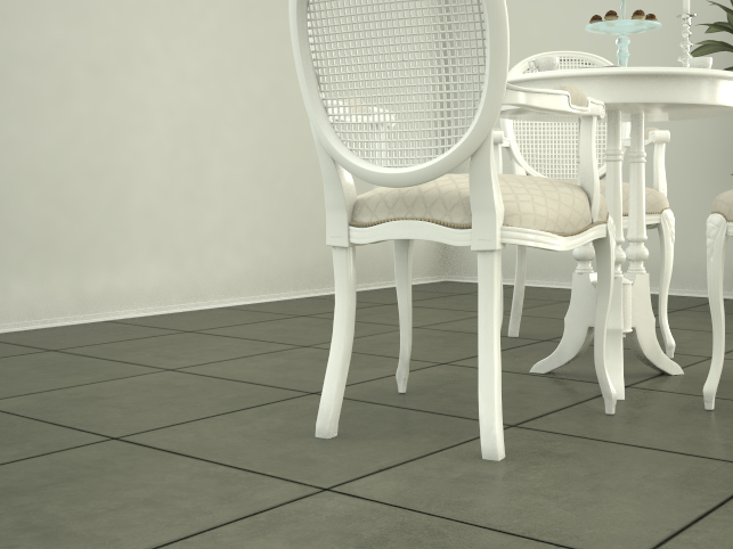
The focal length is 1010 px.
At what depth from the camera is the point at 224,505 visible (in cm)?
172

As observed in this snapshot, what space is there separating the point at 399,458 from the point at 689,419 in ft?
2.45

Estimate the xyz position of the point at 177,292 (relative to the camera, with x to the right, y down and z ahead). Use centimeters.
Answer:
(-85, 8, 456)

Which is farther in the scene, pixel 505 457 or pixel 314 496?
pixel 505 457

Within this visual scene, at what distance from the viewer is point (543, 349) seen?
3.39m

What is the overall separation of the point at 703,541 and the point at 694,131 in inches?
153

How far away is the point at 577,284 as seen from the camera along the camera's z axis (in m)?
2.83

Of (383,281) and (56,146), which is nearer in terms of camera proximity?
(56,146)

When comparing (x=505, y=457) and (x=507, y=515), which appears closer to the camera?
(x=507, y=515)

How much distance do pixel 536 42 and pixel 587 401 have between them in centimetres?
350

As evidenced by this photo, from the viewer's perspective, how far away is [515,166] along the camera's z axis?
3.65m

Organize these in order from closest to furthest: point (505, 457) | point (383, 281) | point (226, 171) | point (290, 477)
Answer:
1. point (290, 477)
2. point (505, 457)
3. point (226, 171)
4. point (383, 281)

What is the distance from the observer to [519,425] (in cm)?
228

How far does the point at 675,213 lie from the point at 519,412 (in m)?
3.06

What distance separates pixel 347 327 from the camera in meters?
2.17

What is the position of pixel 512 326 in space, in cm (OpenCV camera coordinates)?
(54, 19, 368)

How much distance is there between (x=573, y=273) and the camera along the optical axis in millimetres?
2831

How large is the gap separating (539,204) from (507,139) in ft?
5.31

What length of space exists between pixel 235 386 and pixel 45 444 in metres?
0.70

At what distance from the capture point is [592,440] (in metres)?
2.14

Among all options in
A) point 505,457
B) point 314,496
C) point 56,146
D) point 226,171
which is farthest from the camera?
point 226,171

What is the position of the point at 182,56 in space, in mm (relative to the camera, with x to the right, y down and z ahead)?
(-820, -977, 4511)

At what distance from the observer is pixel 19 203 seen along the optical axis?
13.0 ft
